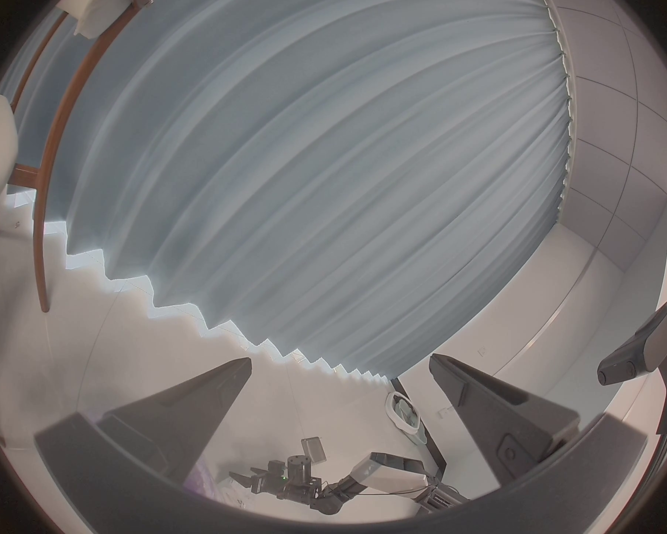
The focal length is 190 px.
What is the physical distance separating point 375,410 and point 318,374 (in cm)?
61.3

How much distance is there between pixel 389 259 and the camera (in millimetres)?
796

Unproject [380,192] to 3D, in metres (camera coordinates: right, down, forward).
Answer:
(0.169, -0.264, 0.643)

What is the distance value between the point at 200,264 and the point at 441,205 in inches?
36.29

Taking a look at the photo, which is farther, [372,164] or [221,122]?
[372,164]

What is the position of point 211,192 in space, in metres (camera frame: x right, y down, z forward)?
(-0.346, -0.210, 0.464)

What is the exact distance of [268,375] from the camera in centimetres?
77.2

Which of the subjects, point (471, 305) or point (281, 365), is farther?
point (471, 305)

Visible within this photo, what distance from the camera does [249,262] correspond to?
2.008 ft

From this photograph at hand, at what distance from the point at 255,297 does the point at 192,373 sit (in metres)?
0.371

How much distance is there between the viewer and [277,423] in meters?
0.608

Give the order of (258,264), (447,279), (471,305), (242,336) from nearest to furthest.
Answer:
(258,264), (242,336), (447,279), (471,305)

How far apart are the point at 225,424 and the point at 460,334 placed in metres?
2.159

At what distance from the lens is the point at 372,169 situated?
1.740 ft

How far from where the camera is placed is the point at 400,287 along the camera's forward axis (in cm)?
91.9

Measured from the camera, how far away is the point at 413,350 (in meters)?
1.507

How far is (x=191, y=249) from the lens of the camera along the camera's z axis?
45.4cm

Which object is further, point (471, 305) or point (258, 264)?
point (471, 305)

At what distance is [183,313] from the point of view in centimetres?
62.1

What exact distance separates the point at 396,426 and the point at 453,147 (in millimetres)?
1902

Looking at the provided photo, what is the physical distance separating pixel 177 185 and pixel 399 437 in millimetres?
1963

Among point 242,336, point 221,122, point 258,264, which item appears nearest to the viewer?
point 221,122

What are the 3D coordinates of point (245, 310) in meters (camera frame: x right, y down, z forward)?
(-0.376, 0.184, 0.763)
